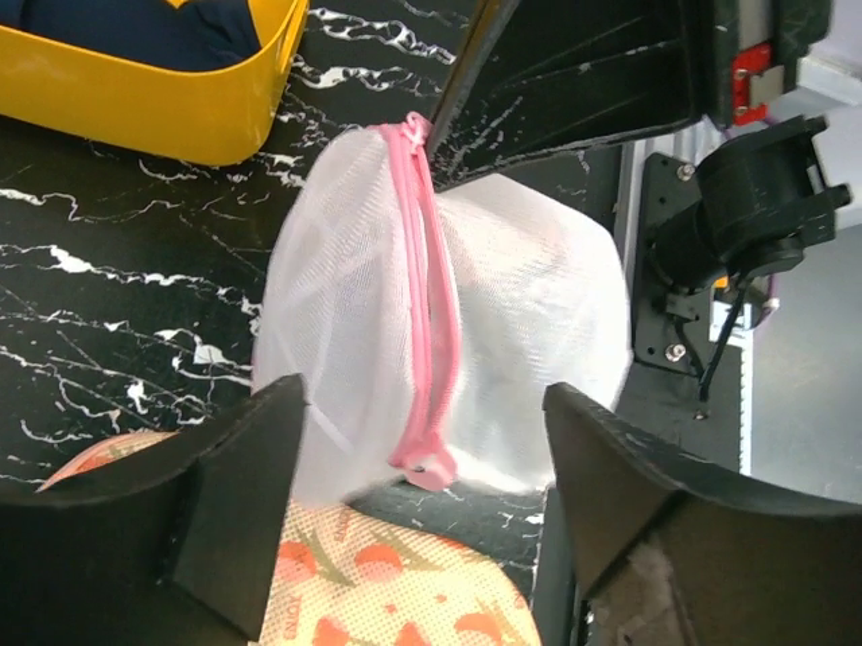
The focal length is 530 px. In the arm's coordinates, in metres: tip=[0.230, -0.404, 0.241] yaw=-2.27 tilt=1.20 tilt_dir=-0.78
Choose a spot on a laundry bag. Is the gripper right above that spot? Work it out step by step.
Laundry bag: at (428, 312)
Where the gripper would land: (420, 400)
Offset right in the picture: about 0.001 m
Offset up in the picture: about 0.027 m
Picture right, in the arm's axes = (cos(yaw), sin(yaw)) = (cos(-2.27), sin(-2.27)) = (-0.644, -0.765)
Picture up, in the arm's axes = (-sin(yaw), cos(yaw)) = (0.765, -0.644)
Move = offset right * picture right + offset up * picture up = 0.001 * (-0.644, -0.765) + 0.027 * (0.765, -0.644) = (0.020, -0.018) m
Goal = tip + move = (0.230, -0.404) + (0.020, -0.018) = (0.250, -0.422) m
Distance to move = sqrt(0.020^2 + (-0.018)^2) = 0.027 m
Lined up (within 0.02 m)? 0.027 >= 0.02, so no
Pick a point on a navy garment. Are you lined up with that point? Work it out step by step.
Navy garment: at (208, 34)
Where the gripper would land: (420, 400)
Offset right in the picture: about -0.134 m
Offset up in the picture: about 0.307 m
Picture right, in the arm's axes = (cos(yaw), sin(yaw)) = (cos(-2.27), sin(-2.27)) = (-0.644, -0.765)
Picture up, in the arm's axes = (-sin(yaw), cos(yaw)) = (0.765, -0.644)
Move = offset right * picture right + offset up * picture up = -0.134 * (-0.644, -0.765) + 0.307 * (0.765, -0.644) = (0.321, -0.095) m
Goal = tip + move = (0.230, -0.404) + (0.321, -0.095) = (0.551, -0.499) m
Distance to move = sqrt(0.321^2 + (-0.095)^2) = 0.335 m
Lined up (within 0.02 m)? 0.335 >= 0.02, so no
